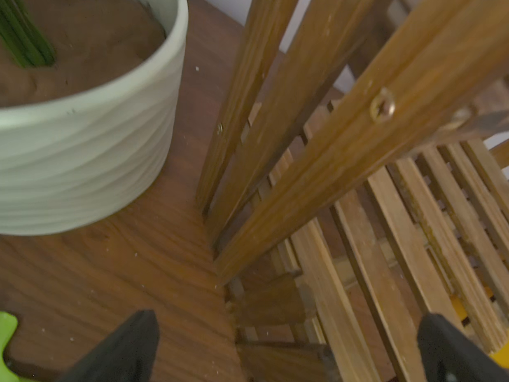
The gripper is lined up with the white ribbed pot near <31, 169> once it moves 0.142m to the left and 0.015m up.
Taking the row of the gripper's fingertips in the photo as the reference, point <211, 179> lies above it.
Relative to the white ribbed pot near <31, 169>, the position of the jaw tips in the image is lower.
